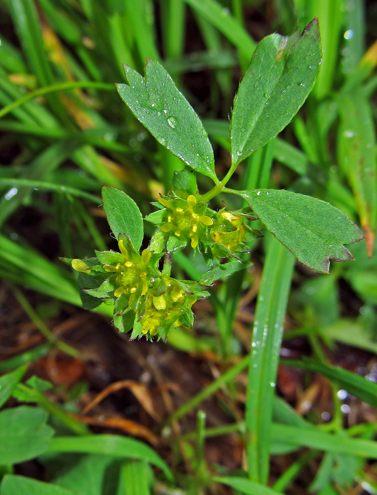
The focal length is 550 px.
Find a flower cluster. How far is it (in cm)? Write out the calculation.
Position in the image: (140, 291)
Edge pixels: (66, 260), (192, 321)
Span in pixels = √((192 − 66)² + (321 − 260)²) = 140 px
Actual span ≈ 1.4 cm
Distance = focal length × actual span ÷ span in pixels = 550 × 1.4 ÷ 140 = 5.5 cm
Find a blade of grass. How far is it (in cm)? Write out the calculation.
Position in the image: (266, 356)
Edge pixels: (253, 479), (276, 241)
Span in pixels = √((276 − 253)² + (479 − 241)²) = 239 px
Actual span ≈ 3.3 cm
Distance = focal length × actual span ÷ span in pixels = 550 × 3.3 ÷ 239 = 7.6 cm
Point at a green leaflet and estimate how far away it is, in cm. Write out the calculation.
Position in the image: (273, 89)
Edge pixels: (231, 160), (315, 18)
Span in pixels = √((315 − 231)² + (160 − 18)²) = 165 px
Actual span ≈ 1.7 cm
Distance = focal length × actual span ÷ span in pixels = 550 × 1.7 ÷ 165 = 5.7 cm
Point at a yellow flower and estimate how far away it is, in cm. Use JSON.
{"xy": [131, 273], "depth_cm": 5.3}
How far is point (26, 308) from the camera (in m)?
0.104
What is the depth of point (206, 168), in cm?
5.6
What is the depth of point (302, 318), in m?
0.102
